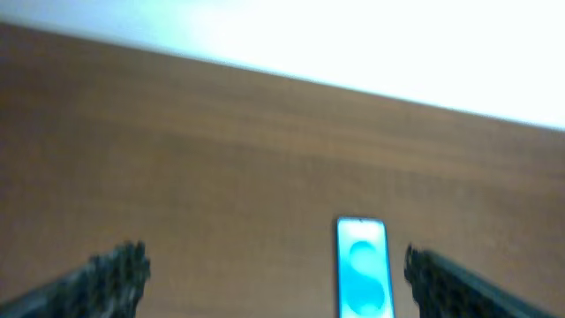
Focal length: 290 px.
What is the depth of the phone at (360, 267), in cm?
42.6
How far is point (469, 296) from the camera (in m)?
0.07
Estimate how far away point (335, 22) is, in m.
0.42
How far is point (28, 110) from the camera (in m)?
0.42
